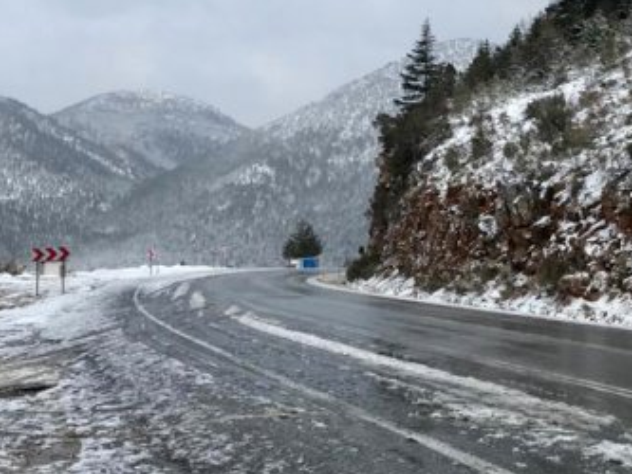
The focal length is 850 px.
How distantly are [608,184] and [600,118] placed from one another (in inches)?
134

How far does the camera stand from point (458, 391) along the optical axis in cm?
889

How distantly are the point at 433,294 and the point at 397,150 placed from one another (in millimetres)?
12860

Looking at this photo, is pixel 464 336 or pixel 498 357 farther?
pixel 464 336

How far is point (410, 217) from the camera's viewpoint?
31617mm

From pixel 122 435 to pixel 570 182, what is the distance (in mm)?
16771

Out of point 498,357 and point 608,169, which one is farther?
point 608,169

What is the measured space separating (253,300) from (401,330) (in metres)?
8.72

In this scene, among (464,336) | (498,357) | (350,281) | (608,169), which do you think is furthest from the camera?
(350,281)

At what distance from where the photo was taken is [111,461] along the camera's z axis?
22.1 ft

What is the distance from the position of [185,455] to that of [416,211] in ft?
81.0

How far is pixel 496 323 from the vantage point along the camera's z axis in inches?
660

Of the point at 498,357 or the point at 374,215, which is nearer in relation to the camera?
the point at 498,357

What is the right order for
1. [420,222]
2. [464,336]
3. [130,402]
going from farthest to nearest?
[420,222] → [464,336] → [130,402]

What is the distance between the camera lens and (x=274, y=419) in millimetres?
7876

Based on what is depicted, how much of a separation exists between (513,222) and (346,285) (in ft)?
42.2

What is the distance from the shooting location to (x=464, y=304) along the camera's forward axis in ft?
75.5

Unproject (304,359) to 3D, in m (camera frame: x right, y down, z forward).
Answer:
(-0.12, 1.60, 11.59)

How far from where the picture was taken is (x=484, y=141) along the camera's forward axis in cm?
2791

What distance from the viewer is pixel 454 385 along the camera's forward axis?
30.2 ft

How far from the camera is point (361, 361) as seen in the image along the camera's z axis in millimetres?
11221

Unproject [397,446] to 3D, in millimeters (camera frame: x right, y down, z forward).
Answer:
(639, 1585, 6675)

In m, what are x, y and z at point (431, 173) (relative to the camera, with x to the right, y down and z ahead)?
(4.24, -2.33, 30.77)
